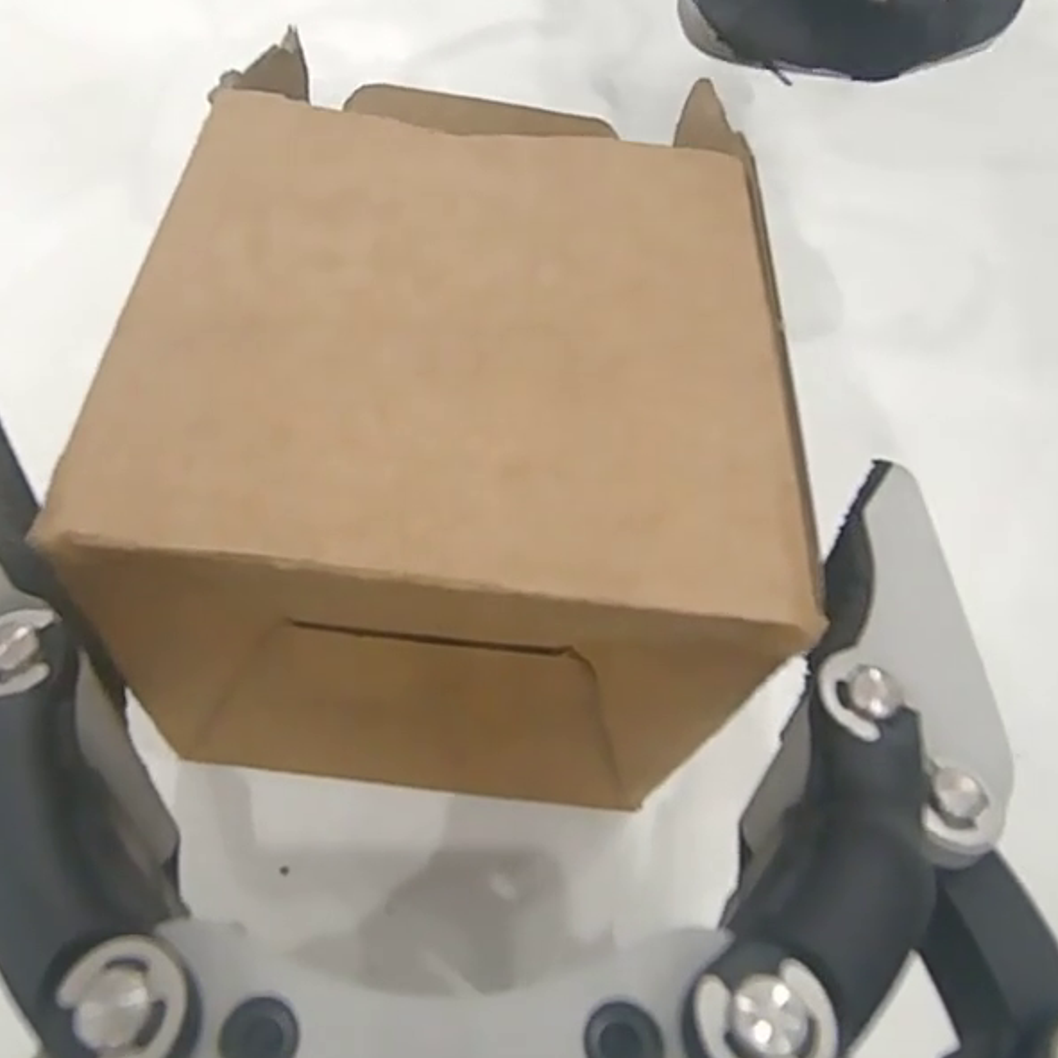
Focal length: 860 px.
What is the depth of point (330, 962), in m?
0.13
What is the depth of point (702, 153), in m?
0.13
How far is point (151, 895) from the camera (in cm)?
6.9
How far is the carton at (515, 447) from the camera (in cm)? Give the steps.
Actual span ≈ 8.3 cm
Edge pixels: (64, 449), (802, 447)
Apparent span = √((802 − 64)² + (449 − 447)²) = 738 px
Distance from the camera = focal length × actual span / apparent span = 860 × 8.3 / 738 = 9.7 cm
